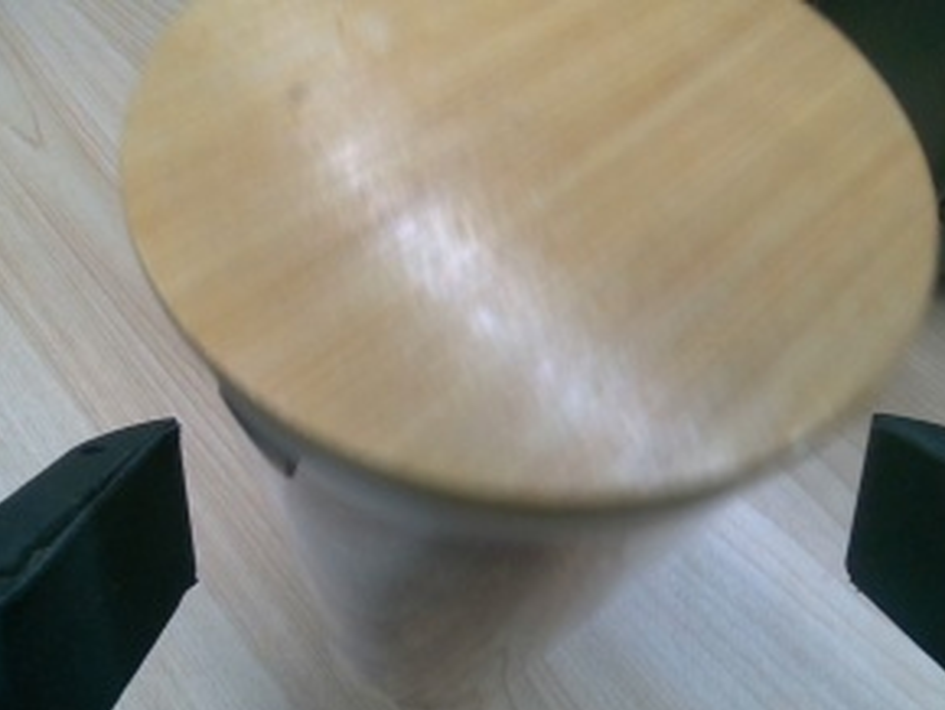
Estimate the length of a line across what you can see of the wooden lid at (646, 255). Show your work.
Physical size ≈ 6.1 cm
Edge pixels: (141, 255), (933, 255)
Apparent size = 933 - 141 = 792 px
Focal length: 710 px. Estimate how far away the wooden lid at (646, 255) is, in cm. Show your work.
Distance from the camera = focal length * physical size / apparent size = 710 * 6.1 / 792 = 5.5 cm
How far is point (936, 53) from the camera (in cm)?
17.2
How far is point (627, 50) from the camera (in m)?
0.07
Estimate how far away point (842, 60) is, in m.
0.07
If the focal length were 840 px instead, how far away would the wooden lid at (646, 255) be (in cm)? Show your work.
Distance from the camera = focal length * physical size / apparent size = 840 * 6.1 / 792 = 6.5 cm
